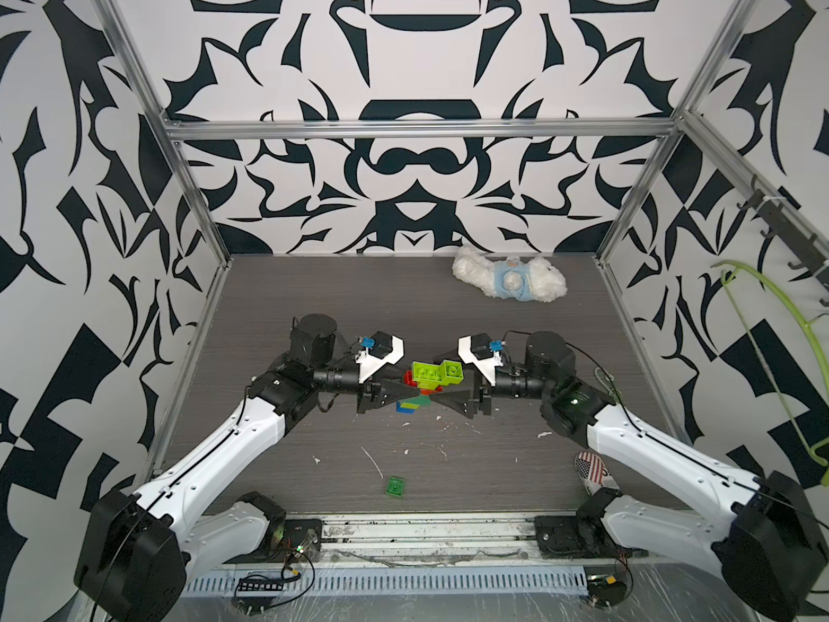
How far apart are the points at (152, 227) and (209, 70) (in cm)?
36.9
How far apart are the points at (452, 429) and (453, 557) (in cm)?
24.2
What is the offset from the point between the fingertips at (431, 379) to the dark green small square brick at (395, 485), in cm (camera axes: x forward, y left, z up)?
10.9, 6.3, -23.4
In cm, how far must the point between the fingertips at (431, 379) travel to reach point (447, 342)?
10.2
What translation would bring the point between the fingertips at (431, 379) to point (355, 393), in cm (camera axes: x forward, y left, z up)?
-4.4, 12.6, -1.2
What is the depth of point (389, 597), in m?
0.70
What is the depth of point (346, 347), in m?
0.61
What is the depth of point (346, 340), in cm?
61.5
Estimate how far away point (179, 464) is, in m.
0.46
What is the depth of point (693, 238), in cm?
91.7
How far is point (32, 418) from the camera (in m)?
0.61
